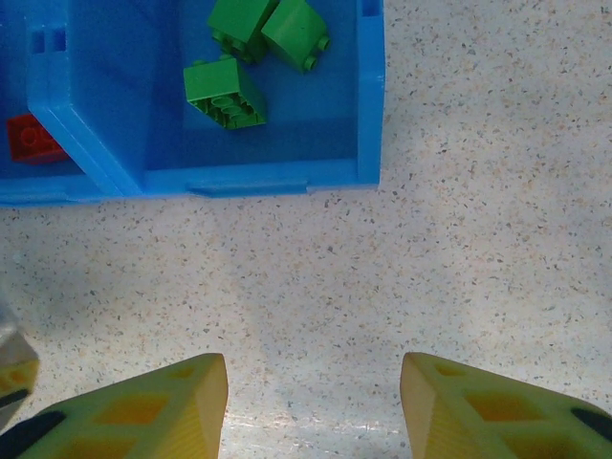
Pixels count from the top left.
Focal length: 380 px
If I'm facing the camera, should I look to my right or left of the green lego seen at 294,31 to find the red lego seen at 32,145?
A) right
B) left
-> A)
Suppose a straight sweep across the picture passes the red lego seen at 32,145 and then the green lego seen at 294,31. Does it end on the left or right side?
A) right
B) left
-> A)
